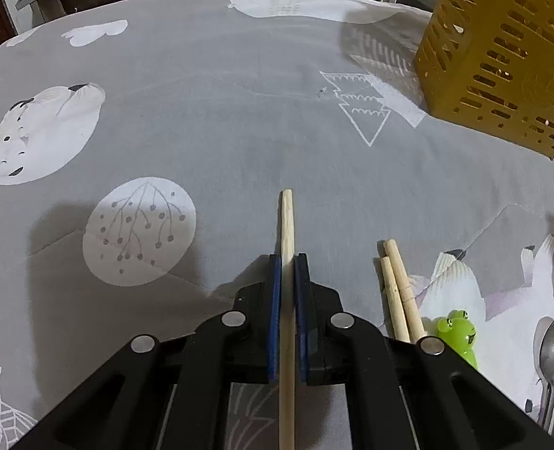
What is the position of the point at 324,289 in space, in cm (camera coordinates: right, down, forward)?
(1.6, 2.2, 9.7)

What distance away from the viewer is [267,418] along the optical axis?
0.10 meters

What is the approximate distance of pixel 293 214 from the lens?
0.14 metres

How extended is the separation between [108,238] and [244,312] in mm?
87

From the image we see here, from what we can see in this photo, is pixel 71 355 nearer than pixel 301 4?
Yes

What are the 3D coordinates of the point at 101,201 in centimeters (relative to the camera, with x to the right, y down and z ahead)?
(-9.2, -1.0, 13.2)

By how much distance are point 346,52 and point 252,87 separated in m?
0.09

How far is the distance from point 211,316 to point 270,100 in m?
0.12

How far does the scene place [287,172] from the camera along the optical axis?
0.477ft

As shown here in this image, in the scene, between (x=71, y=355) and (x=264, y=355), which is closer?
(x=264, y=355)

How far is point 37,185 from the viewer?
0.13 metres

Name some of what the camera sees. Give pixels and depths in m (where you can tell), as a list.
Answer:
- pale wooden chopstick (287, 222): 0.132 m
- green frog-handled fork (458, 333): 0.106 m
- spoon (552, 347)
- yellow slotted utensil holder (517, 48): 0.104 m

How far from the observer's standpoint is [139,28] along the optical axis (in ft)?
0.65

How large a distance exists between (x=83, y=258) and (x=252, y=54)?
0.561 ft

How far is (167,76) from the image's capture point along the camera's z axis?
0.17 meters

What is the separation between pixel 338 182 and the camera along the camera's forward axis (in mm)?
145

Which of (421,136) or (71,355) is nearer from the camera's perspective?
(71,355)

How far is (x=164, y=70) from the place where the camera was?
0.567ft
